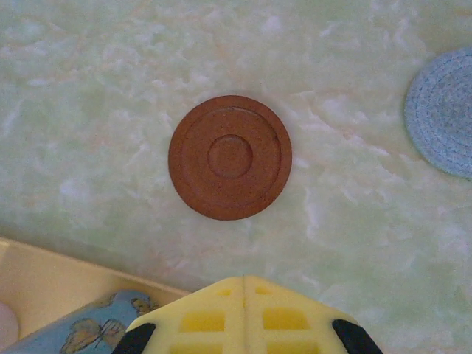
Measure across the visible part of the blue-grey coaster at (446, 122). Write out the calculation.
Real size ≈ 9.4 cm
Opposite edges: (437, 57), (437, 167)
Size in the image = 167 - 57 = 110 px
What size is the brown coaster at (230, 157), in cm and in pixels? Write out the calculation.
Real size ≈ 10.9 cm
Opposite edges: (174, 185), (285, 129)
Size in the image = sqrt((285 - 174)^2 + (185 - 129)^2) = 124 px
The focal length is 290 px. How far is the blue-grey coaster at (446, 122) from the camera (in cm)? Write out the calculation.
Depth = focal length * real size / size in the image = 290 * 9.4 / 110 = 24.8 cm
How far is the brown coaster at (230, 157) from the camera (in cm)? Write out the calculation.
Depth = focal length * real size / size in the image = 290 * 10.9 / 124 = 25.5 cm
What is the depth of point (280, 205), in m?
0.25
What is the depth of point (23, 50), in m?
0.30
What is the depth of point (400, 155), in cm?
24.2
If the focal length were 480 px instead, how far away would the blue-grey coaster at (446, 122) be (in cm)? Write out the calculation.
Depth = focal length * real size / size in the image = 480 * 9.4 / 110 = 41.0 cm
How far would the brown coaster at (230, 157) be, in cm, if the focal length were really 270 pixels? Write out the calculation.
Depth = focal length * real size / size in the image = 270 * 10.9 / 124 = 23.7 cm
